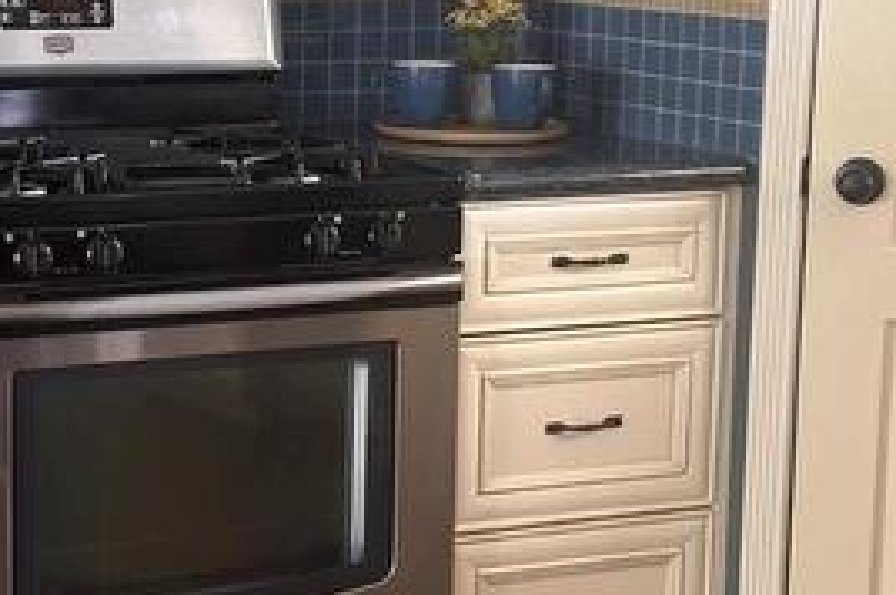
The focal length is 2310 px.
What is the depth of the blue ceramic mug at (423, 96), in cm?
352.7
